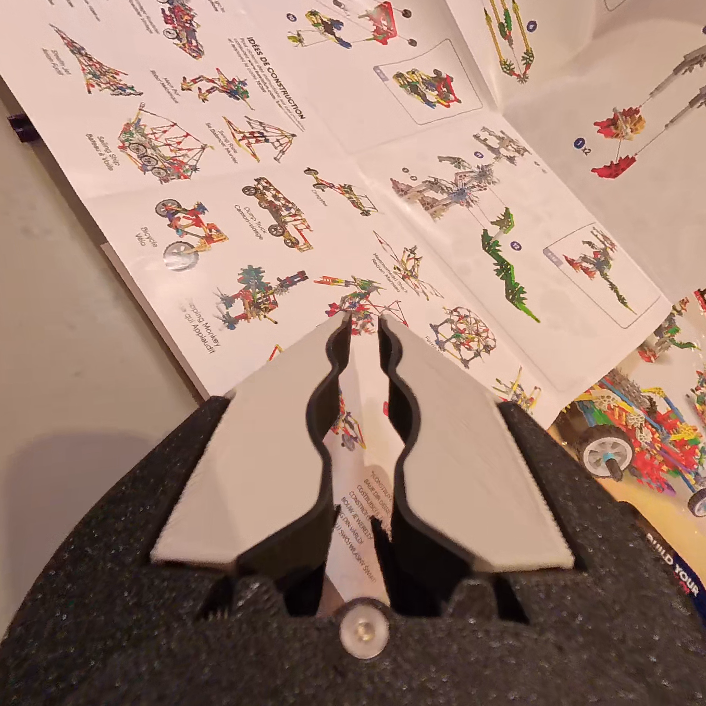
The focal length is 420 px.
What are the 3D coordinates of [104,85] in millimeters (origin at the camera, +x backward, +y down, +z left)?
(-202, -123, 114)

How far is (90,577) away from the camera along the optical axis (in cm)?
6.1

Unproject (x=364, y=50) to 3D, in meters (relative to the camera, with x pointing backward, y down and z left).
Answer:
(-0.296, -0.209, -0.009)

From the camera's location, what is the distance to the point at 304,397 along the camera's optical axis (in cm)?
9.6

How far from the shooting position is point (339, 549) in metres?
0.149

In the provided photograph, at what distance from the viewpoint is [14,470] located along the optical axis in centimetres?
15.4

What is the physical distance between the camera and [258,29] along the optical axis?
0.886ft

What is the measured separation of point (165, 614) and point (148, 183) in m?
0.180

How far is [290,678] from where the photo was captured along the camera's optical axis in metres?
0.047

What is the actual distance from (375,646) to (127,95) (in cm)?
24.6

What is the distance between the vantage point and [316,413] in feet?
0.311

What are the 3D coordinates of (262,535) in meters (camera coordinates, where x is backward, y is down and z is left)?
(-0.066, 0.029, 0.014)

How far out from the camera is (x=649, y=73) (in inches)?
10.41

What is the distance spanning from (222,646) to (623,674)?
4.8 centimetres

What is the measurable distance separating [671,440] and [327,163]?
25.7 centimetres

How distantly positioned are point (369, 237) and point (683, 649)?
0.198 meters

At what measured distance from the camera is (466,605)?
56 mm
